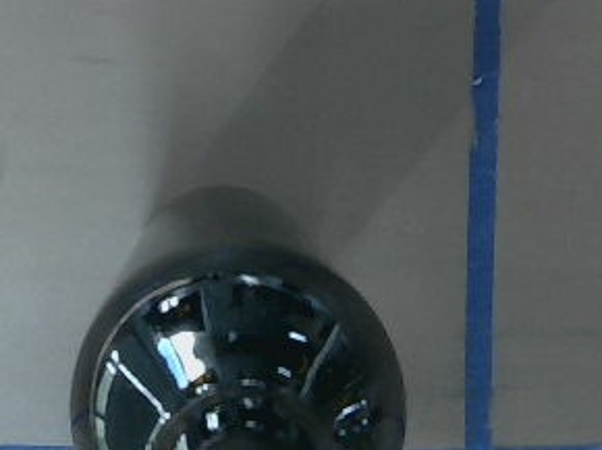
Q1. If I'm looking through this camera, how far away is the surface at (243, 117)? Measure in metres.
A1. about 0.359 metres

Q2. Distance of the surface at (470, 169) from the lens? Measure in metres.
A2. about 0.370 metres

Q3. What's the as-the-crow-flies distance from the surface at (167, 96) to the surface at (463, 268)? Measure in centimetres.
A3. about 13.0 centimetres

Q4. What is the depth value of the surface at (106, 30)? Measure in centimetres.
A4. about 34.9 centimetres

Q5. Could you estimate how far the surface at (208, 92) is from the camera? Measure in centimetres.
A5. about 35.6 centimetres

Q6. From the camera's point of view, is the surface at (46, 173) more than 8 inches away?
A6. yes

